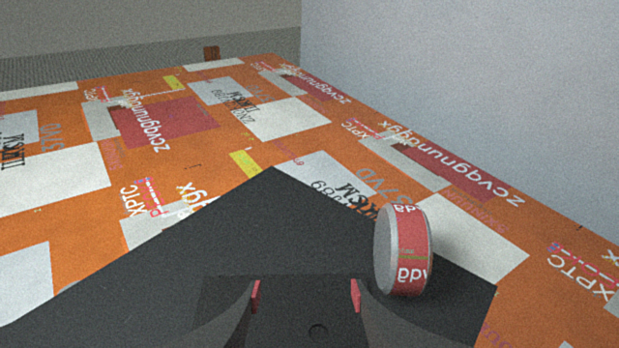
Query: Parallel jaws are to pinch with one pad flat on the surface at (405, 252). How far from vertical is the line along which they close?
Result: 47 degrees
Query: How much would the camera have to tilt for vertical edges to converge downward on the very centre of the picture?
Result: 54 degrees
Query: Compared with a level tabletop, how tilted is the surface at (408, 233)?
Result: 25 degrees
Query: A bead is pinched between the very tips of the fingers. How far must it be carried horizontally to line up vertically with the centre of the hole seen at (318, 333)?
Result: 0.046 metres
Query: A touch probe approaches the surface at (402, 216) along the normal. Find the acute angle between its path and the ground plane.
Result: 90 degrees
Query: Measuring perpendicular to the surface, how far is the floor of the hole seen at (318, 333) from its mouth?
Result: 0.005 metres
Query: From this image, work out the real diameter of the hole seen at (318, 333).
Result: 0.017 metres
